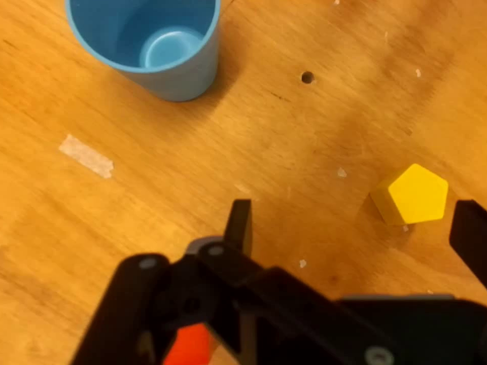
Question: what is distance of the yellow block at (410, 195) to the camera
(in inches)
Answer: That's 9.9 inches.

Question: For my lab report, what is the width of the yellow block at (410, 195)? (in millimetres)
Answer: My estimate is 35 millimetres.

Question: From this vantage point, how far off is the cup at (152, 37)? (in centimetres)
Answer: Maybe 27.6 centimetres.

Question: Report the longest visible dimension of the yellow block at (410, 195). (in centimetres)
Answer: About 5.0 centimetres, I think.

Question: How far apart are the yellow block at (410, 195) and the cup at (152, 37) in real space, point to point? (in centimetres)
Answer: I get 21.8 centimetres.

